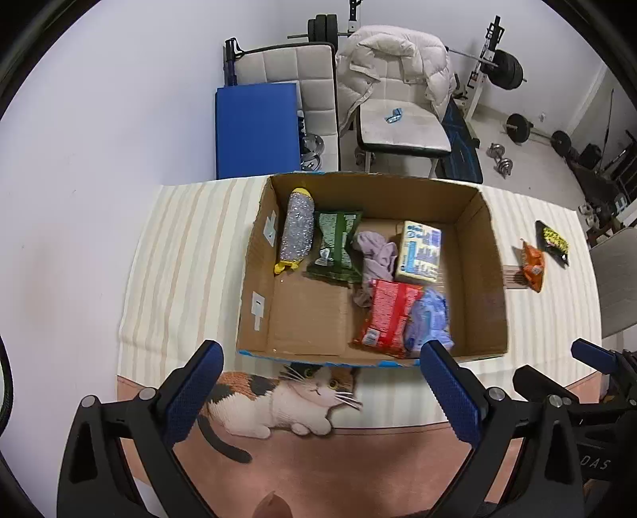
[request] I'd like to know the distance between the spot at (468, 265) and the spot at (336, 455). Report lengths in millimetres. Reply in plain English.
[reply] I'd say 368 millimeters.
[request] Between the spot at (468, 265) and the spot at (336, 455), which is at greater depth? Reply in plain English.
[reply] It would be the spot at (468, 265).
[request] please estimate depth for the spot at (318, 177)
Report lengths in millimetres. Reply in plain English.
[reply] Close to 333 millimeters.
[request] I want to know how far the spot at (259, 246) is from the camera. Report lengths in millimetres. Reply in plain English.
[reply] The spot at (259, 246) sits about 327 millimeters away.
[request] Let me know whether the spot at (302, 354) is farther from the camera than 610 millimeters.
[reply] No
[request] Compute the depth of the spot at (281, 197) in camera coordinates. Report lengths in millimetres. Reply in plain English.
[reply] About 375 millimeters.
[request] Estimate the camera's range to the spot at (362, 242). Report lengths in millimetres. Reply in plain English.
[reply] I'd estimate 350 millimeters.
